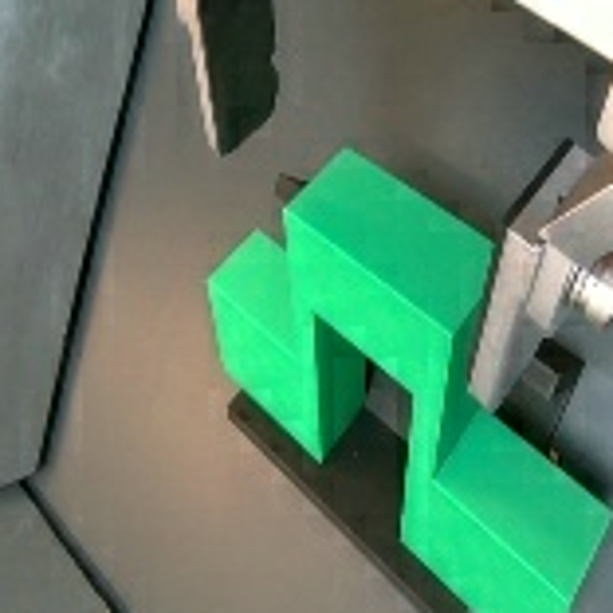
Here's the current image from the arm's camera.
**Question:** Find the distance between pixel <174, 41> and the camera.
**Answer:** around 343 mm

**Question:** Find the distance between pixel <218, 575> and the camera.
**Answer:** around 329 mm

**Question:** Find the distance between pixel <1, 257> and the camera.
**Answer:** around 371 mm

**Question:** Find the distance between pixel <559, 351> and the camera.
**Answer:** around 225 mm

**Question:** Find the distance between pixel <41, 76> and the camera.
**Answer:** around 349 mm

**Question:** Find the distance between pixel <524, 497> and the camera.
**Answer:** around 194 mm

